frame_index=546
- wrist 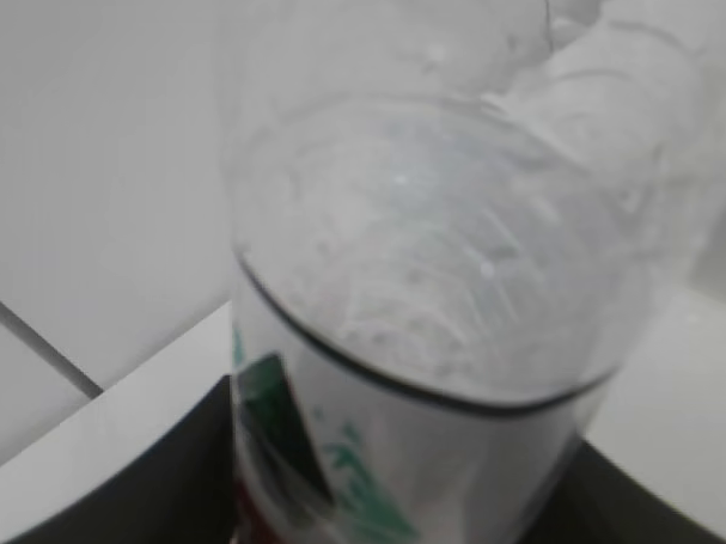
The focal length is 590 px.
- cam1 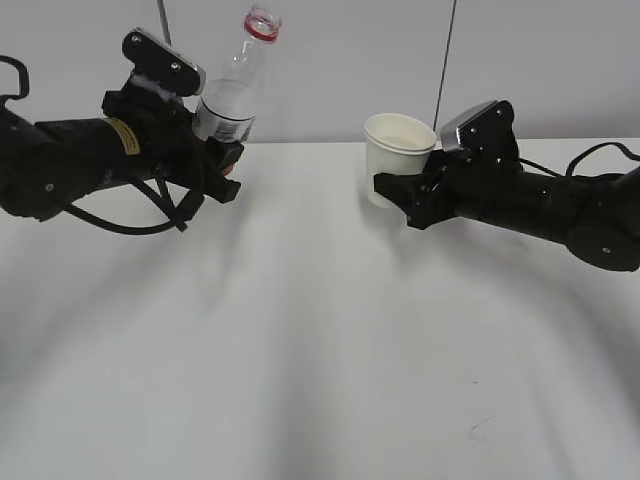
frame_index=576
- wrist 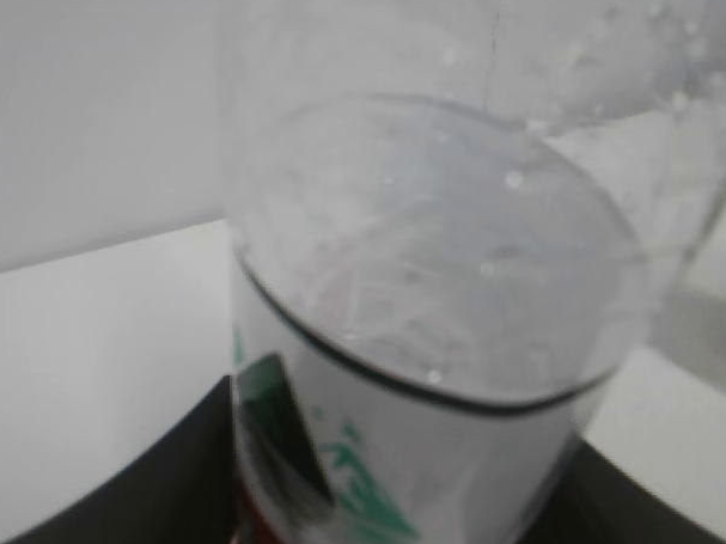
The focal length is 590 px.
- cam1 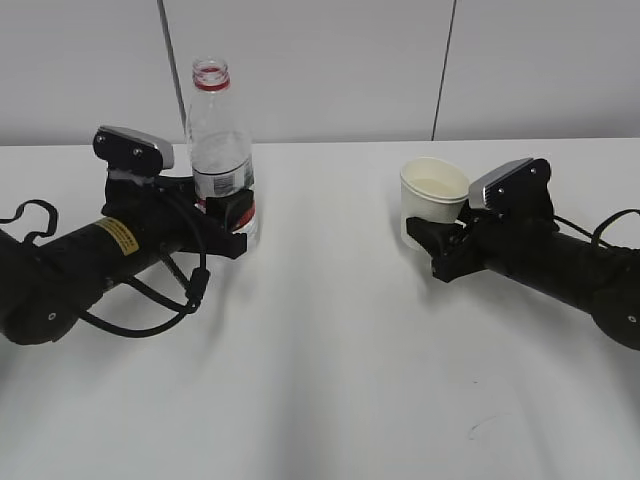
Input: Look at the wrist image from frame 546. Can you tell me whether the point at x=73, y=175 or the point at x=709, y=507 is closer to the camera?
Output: point at x=709, y=507
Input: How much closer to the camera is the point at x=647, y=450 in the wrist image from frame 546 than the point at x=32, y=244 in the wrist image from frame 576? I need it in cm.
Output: 10.8
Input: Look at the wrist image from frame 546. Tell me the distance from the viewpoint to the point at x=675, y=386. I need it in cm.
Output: 27.0
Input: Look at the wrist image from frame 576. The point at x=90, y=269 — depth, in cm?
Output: 34.5
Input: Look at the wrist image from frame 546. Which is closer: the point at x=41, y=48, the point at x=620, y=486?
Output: point at x=620, y=486
